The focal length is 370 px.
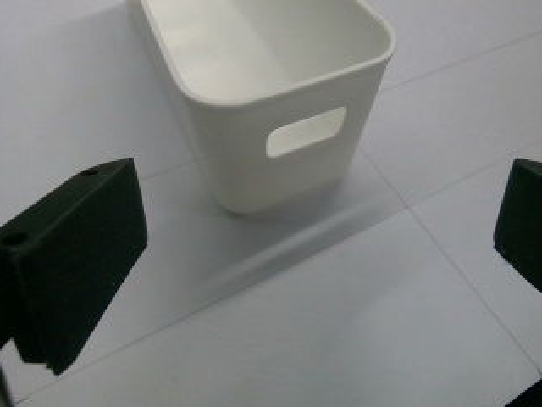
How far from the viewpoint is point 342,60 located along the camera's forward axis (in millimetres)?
201

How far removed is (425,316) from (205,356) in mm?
113

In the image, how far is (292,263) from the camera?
0.20m

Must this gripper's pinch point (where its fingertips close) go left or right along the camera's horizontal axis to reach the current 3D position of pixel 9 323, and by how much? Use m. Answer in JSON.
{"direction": "left", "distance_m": 0.055}

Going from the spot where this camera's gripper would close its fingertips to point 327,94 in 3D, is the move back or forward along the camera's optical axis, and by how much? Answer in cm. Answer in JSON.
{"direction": "forward", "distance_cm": 4.4}

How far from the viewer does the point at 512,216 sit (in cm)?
8.0

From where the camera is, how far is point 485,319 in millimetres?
183

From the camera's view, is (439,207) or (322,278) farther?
(439,207)

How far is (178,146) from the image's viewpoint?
24.9 centimetres

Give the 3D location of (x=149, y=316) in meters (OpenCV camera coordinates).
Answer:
(-0.061, 0.057, 0.189)

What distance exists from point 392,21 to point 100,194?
0.33m

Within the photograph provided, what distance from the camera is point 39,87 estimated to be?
28.1 cm

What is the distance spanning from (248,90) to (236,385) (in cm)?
19.8

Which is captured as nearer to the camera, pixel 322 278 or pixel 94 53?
pixel 322 278

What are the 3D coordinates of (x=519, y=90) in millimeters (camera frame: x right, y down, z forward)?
(195, -89, 274)

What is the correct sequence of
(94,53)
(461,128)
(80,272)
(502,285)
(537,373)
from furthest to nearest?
(94,53), (461,128), (502,285), (537,373), (80,272)

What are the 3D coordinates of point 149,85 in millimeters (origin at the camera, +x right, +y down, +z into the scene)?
(-90, -88, 281)

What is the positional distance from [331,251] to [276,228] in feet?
0.11

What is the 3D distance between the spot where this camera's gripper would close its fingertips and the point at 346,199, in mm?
122

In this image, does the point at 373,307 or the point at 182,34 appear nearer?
the point at 373,307

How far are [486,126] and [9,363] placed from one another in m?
0.32

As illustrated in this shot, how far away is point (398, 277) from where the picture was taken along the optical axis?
19.7 cm

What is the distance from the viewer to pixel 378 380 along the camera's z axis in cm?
17.0

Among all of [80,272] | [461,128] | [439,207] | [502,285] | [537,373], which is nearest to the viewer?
[80,272]

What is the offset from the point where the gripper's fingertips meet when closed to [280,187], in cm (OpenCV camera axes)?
(-0.7, -0.4, 9.8)

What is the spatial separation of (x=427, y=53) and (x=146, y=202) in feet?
0.83

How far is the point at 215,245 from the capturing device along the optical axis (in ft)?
0.69
